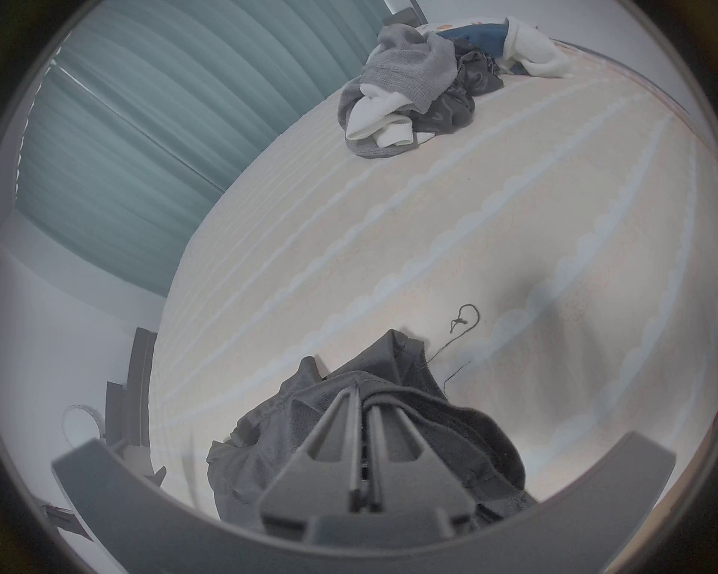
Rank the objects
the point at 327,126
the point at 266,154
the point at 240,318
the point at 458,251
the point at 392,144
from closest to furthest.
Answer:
the point at 458,251
the point at 392,144
the point at 240,318
the point at 327,126
the point at 266,154

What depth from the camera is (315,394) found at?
122 millimetres

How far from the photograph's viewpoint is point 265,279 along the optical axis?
0.841ft

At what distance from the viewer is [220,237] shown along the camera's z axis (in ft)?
1.68

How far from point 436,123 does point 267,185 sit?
44.1cm

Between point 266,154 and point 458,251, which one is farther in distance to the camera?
point 266,154

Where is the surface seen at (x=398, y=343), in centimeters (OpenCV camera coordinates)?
(2.5, 3.6, 12.1)

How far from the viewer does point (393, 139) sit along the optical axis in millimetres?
199

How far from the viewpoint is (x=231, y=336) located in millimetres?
255

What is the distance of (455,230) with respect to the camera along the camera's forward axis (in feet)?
0.46

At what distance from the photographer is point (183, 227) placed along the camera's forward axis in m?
1.29

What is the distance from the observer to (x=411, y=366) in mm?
112

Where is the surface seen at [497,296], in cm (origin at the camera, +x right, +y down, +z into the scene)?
(9.0, 0.6, 10.9)

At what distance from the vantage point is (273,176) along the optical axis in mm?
463

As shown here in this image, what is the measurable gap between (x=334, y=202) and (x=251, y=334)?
0.667 ft

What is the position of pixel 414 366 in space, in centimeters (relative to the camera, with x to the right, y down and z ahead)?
(3.5, 4.9, 11.3)

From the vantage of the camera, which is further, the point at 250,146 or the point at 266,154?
the point at 250,146

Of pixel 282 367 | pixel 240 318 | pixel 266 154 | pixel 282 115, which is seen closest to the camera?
pixel 282 367

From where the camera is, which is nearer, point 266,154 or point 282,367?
point 282,367

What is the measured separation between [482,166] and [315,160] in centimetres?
31.8

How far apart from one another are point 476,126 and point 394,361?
0.902ft

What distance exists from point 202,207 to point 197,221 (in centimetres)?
15.6

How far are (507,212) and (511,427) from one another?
0.15 meters
